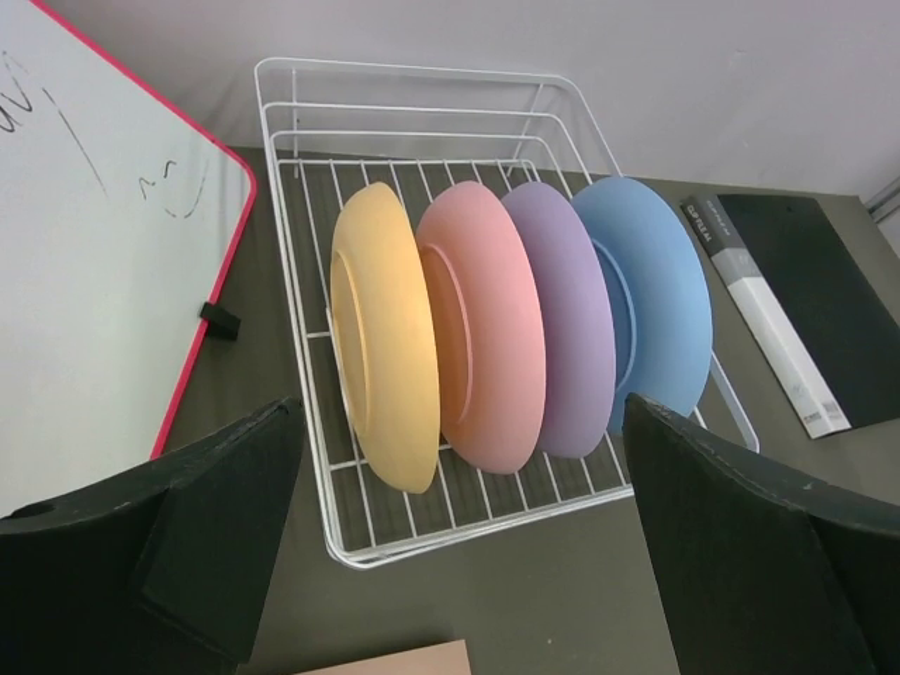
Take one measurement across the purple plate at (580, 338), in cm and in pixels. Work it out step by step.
True span ≈ 17.3 cm
Opposite edges: (546, 184), (585, 454)
Apparent span = √((585 - 546)² + (454 - 184)²) = 273 px
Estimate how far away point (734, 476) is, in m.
0.088
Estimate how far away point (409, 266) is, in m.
0.269
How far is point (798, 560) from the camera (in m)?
0.071
